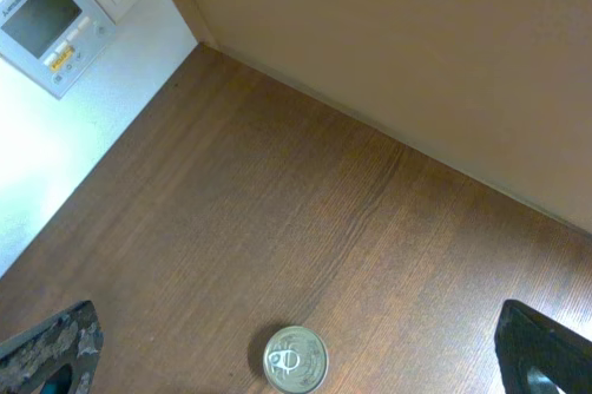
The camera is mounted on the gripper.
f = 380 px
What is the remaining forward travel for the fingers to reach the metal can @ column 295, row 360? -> I'd say 245 millimeters.
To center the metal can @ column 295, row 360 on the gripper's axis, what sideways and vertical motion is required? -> Move 8 millimeters left and 303 millimeters down.
